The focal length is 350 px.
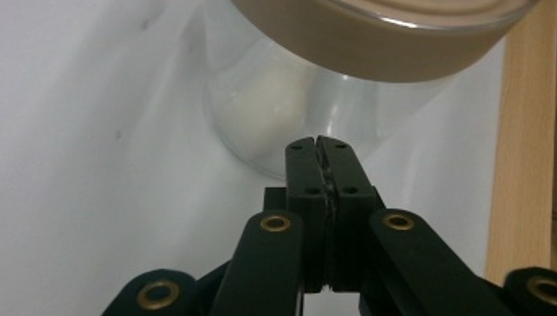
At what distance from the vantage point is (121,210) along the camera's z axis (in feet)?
0.431

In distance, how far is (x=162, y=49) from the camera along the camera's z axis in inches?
6.27

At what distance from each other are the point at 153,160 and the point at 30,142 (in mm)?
45

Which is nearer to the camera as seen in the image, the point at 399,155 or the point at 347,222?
the point at 347,222

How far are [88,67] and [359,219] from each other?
5.11 inches

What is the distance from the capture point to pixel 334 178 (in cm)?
8.9

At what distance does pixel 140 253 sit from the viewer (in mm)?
127

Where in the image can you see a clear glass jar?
[287, 100]

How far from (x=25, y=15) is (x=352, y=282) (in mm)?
169

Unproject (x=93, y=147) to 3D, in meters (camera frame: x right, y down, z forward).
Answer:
(-0.071, -0.004, 0.138)

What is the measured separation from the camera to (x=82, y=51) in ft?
0.499

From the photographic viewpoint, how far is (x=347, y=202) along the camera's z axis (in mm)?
81

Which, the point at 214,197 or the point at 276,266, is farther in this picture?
the point at 214,197

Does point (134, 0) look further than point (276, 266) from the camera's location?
Yes

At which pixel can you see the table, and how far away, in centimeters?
[520, 140], 18.5 centimeters

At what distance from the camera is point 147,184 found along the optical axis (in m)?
0.136

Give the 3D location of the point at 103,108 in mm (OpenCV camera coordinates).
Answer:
(-70, -20, 145)

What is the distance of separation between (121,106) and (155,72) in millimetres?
21

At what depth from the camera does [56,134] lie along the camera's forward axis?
0.138m
